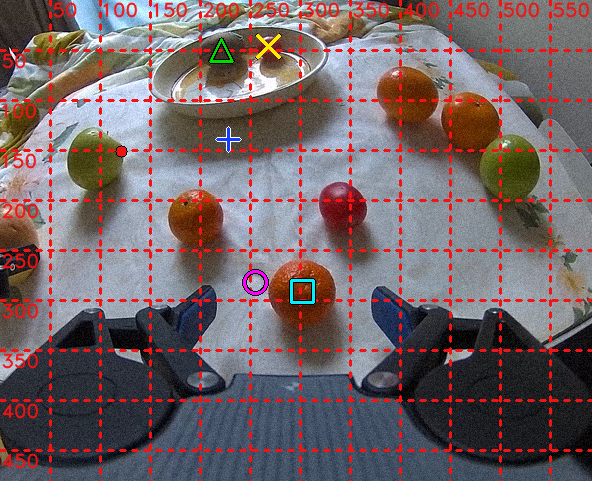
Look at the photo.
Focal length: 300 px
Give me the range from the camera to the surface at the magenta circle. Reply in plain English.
It's about 18.4 cm away.

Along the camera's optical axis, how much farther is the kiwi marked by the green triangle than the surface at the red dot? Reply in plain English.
That's about 6.4 cm.

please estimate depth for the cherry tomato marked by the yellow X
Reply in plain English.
Somewhere near 30.8 cm.

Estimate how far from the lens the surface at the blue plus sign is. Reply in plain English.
It's roughly 25.4 cm from the lens.

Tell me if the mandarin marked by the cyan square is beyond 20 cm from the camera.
nope

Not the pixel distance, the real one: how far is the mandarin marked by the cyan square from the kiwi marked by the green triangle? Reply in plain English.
Estimated: 29.9 cm.

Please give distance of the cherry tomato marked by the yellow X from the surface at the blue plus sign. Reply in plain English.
It comes to 15.0 cm.

